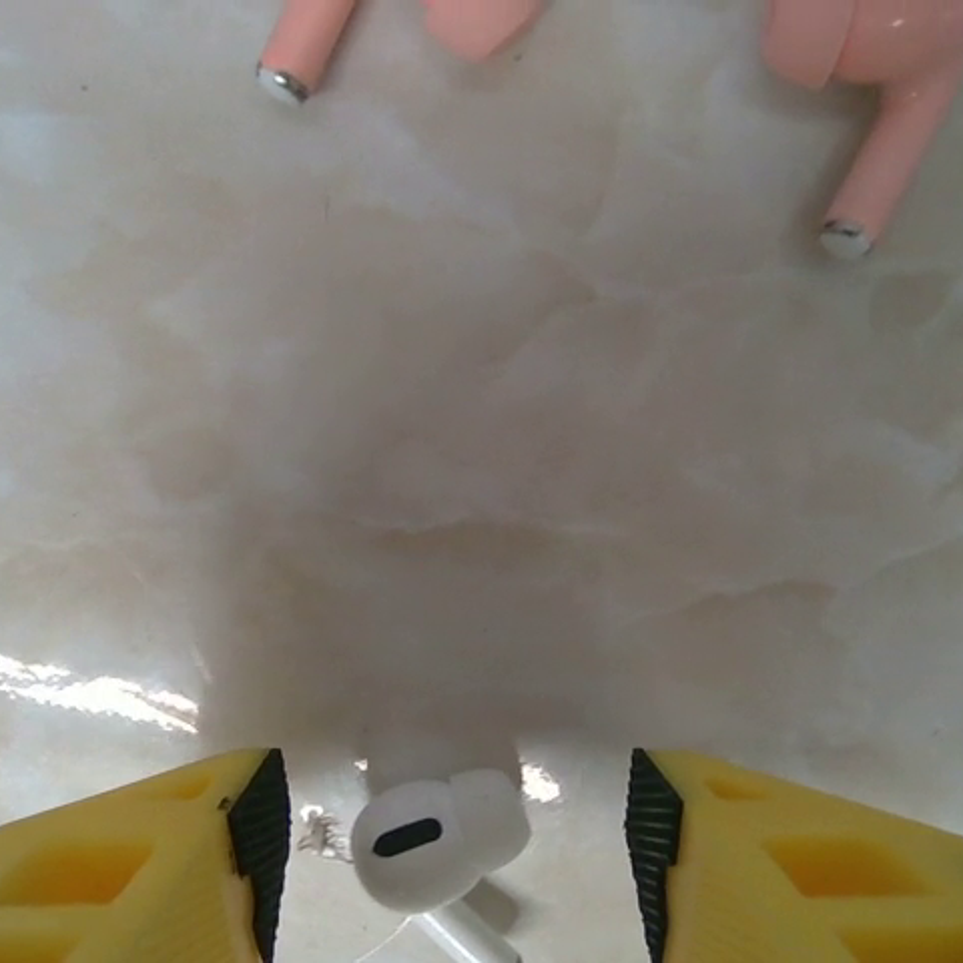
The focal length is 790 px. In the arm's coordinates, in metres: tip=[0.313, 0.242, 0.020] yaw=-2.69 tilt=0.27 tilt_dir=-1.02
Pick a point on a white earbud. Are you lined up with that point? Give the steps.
White earbud: pixel (438, 827)
Going straight down, the gripper lands at: (462, 764)
Gap right in the image: about -0.004 m
Gap up in the image: about -0.005 m
Image right, in the arm's axes = (cos(yaw), sin(yaw)) = (cos(-2.69), sin(-2.69)) = (-0.900, -0.436)
Image up, in the arm's axes = (-sin(yaw), cos(yaw)) = (0.436, -0.900)
Move = gap right * image right + gap up * image up = -0.004 * (-0.900, -0.436) + (-0.005) * (0.436, -0.900) = (0.001, 0.006) m
New position = tip + move = (0.313, 0.242) + (0.001, 0.006) = (0.314, 0.248) m
Length of the move = sqrt(0.001^2 + 0.006^2) = 0.006 m
Lined up (within 0.02 m)? 0.006 < 0.02, so yes
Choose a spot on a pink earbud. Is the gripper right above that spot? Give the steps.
Pink earbud: pixel (309, 45)
Going straight down, the gripper lands at: (462, 764)
Gap right in the image: about -0.016 m
Gap up in the image: about 0.083 m
Image right, in the arm's axes = (cos(yaw), sin(yaw)) = (cos(-2.69), sin(-2.69)) = (-0.900, -0.436)
Image up, in the arm's axes = (-sin(yaw), cos(yaw)) = (0.436, -0.900)
Move = gap right * image right + gap up * image up = -0.016 * (-0.900, -0.436) + 0.083 * (0.436, -0.900) = (0.051, -0.068) m
New position = tip + move = (0.313, 0.242) + (0.051, -0.068) = (0.364, 0.174) m
Length of the move = sqrt(0.051^2 + (-0.068)^2) = 0.085 m
Lined up (within 0.02 m)? 0.085 >= 0.02, so no
